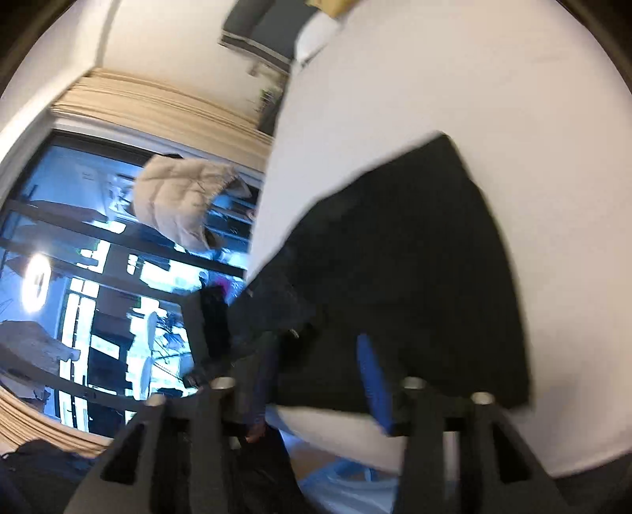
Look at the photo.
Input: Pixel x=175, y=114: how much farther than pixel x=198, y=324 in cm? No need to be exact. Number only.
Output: 102
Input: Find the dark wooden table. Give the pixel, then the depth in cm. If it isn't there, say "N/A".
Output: N/A
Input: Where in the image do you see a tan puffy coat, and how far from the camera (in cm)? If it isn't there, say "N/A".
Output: x=177, y=202, 106 cm
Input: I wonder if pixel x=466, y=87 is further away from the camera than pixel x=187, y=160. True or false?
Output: false
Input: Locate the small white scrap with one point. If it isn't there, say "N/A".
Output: N/A
